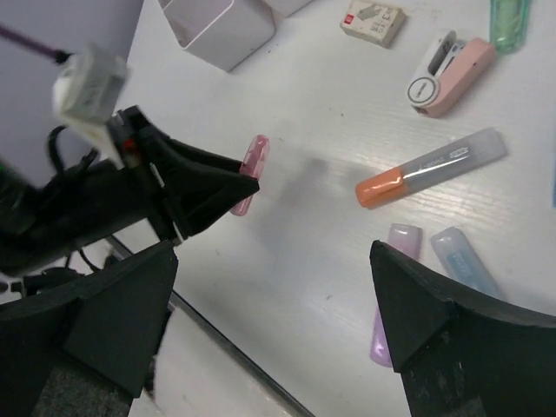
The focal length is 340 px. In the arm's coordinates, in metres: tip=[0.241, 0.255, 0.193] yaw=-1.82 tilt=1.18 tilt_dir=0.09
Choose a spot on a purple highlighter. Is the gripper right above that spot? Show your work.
Purple highlighter: at (404, 238)
Spot straight below the gripper: (412, 259)
Error right in the image ≈ -0.003 m
Error up in the image ≈ 0.018 m
Image right, in the arm's axes = (cos(yaw), sin(yaw)) = (cos(-1.82), sin(-1.82)) = (-0.247, -0.969)
Image up, in the arm's axes = (-sin(yaw), cos(yaw)) = (0.969, -0.247)
Move = error right · image right + error up · image up = -0.003 · (-0.247, -0.969) + 0.018 · (0.969, -0.247) = (0.018, -0.002) m
Goal = tip + move = (0.241, 0.255) + (0.018, -0.002) = (0.259, 0.253) m
Distance to move = √(0.018² + (-0.002)²) = 0.018 m
Lined up (within 0.02 m)? 0.018 < 0.02, so yes
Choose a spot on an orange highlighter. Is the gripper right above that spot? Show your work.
Orange highlighter: at (481, 148)
Spot straight below the gripper: (412, 259)
Error right in the image ≈ 0.060 m
Error up in the image ≈ 0.080 m
Image right, in the arm's axes = (cos(yaw), sin(yaw)) = (cos(-1.82), sin(-1.82)) = (-0.247, -0.969)
Image up, in the arm's axes = (-sin(yaw), cos(yaw)) = (0.969, -0.247)
Move = error right · image right + error up · image up = 0.060 · (-0.247, -0.969) + 0.080 · (0.969, -0.247) = (0.063, -0.078) m
Goal = tip + move = (0.241, 0.255) + (0.063, -0.078) = (0.304, 0.177) m
Distance to move = √(0.063² + (-0.078)²) = 0.100 m
Lined up (within 0.02 m)? 0.100 ≥ 0.02, so no
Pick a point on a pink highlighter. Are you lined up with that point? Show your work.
Pink highlighter: at (257, 152)
Spot straight below the gripper: (412, 259)
Error right in the image ≈ -0.121 m
Error up in the image ≈ 0.103 m
Image right, in the arm's axes = (cos(yaw), sin(yaw)) = (cos(-1.82), sin(-1.82)) = (-0.247, -0.969)
Image up, in the arm's axes = (-sin(yaw), cos(yaw)) = (0.969, -0.247)
Move = error right · image right + error up · image up = -0.121 · (-0.247, -0.969) + 0.103 · (0.969, -0.247) = (0.130, 0.092) m
Goal = tip + move = (0.241, 0.255) + (0.130, 0.092) = (0.371, 0.347) m
Distance to move = √(0.130² + 0.092²) = 0.159 m
Lined up (within 0.02 m)? 0.159 ≥ 0.02, so no
